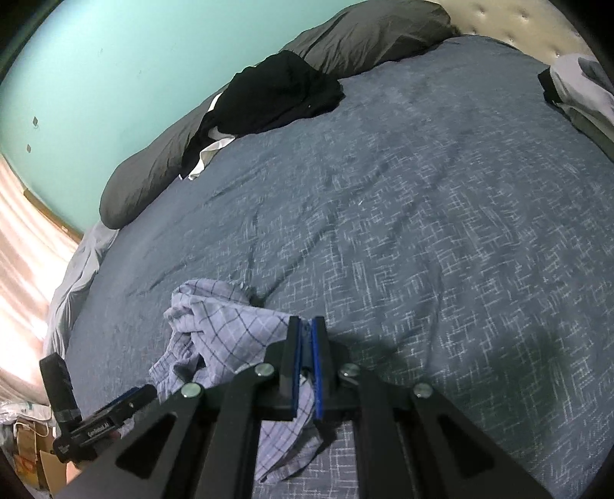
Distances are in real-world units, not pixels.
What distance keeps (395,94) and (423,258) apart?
40.4cm

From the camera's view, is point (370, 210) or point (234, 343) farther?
point (370, 210)

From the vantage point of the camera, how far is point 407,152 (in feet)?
0.829

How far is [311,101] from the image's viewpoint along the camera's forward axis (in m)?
0.520

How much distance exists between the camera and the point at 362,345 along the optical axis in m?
0.164

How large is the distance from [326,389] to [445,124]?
0.356m

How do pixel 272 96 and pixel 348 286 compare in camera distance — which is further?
pixel 272 96

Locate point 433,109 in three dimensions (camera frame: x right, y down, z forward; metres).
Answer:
(0.210, -0.253, 0.284)

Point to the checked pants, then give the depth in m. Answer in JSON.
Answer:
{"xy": [225, 333], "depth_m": 0.170}

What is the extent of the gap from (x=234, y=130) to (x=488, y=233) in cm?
75.4

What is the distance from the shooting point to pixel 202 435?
0.171 ft

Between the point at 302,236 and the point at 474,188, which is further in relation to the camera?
the point at 302,236

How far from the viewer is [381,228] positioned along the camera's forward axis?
21.3 cm

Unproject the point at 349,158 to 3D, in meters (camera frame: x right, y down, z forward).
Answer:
(0.062, -0.149, 0.306)

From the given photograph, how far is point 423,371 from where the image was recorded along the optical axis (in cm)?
13.1

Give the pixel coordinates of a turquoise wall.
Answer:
(108, 77)

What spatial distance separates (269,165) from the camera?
0.426m

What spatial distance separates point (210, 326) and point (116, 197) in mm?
1117

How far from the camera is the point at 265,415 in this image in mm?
64
